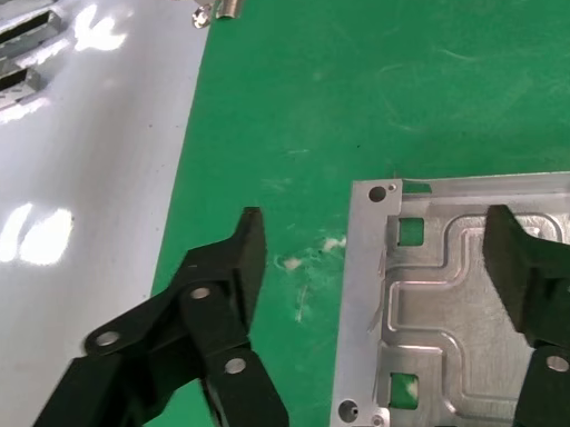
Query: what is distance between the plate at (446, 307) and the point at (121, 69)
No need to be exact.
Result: 20 inches
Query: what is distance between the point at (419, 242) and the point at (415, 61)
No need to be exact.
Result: 5 inches
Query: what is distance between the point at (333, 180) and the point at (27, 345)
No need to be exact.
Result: 15 inches
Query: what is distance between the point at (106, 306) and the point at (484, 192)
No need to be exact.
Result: 15 inches
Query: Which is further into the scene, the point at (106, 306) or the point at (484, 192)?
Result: The point at (106, 306)
